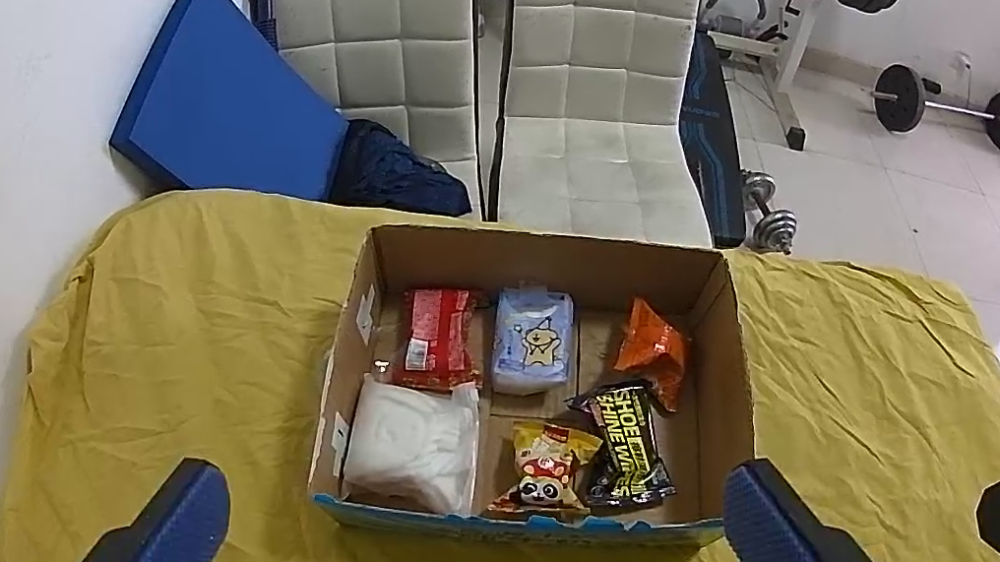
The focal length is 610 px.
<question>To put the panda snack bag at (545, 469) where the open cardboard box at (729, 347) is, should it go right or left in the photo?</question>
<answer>Right</answer>
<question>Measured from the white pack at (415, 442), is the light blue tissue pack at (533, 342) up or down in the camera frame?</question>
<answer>Up</answer>
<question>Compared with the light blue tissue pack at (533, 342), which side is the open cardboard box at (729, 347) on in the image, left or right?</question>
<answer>Right</answer>
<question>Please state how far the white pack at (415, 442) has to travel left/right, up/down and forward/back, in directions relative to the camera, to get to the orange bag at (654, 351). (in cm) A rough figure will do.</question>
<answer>Right 21 centimetres, up 7 centimetres, forward 5 centimetres</answer>
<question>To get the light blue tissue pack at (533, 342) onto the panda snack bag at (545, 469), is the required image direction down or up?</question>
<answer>Down</answer>
